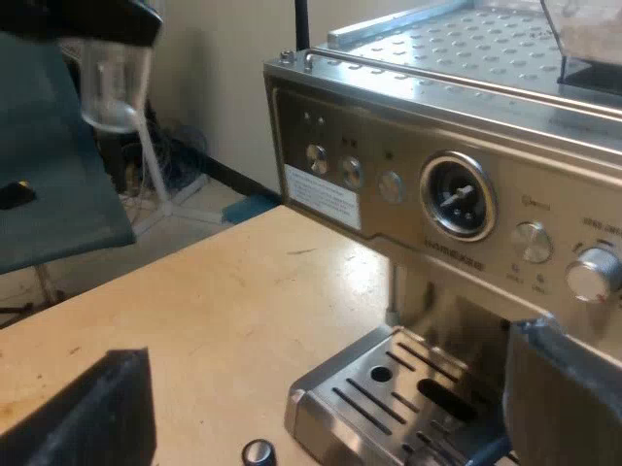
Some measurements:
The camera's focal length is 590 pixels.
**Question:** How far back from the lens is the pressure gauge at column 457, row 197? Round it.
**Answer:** approximately 29 centimetres

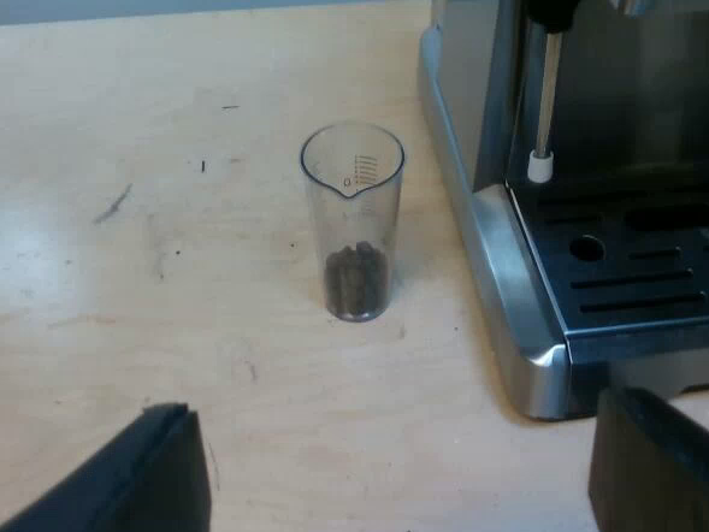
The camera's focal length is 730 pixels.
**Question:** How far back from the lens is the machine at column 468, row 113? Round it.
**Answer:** approximately 42 centimetres

